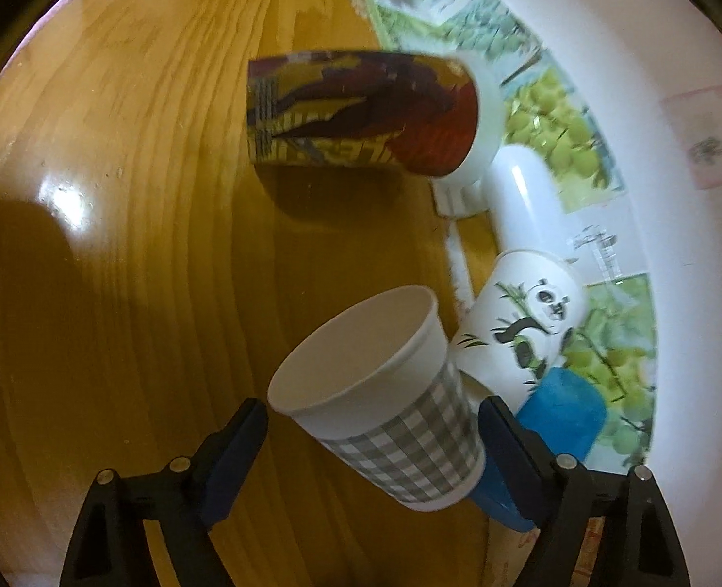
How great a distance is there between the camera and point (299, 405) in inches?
3.29

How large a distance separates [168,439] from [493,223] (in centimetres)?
24.0

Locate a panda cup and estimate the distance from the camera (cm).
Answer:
[520,335], 12.8 cm

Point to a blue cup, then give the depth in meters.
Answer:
(559, 413), 0.144 meters

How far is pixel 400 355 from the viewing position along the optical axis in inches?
3.05

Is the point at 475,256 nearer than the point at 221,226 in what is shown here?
No

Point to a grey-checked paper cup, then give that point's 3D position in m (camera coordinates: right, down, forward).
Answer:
[394,403], at (0.009, 0.031, 0.079)

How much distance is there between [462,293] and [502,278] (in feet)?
0.123

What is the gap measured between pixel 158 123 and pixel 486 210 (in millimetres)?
231

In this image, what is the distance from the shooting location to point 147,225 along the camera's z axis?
0.372 feet

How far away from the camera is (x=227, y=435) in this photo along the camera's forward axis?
0.257ft

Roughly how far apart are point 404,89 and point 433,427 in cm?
12.9

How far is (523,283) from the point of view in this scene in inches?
5.56

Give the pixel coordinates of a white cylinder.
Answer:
[520, 194]

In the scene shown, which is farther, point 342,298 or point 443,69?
point 342,298

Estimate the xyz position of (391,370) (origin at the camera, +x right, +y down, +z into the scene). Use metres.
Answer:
(0.008, 0.020, 0.077)

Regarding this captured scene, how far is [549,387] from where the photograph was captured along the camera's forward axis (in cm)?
15.5

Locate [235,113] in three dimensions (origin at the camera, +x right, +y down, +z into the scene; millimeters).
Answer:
(-74, -106, 140)

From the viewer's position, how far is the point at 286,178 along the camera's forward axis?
0.486 feet

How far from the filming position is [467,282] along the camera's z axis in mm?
190
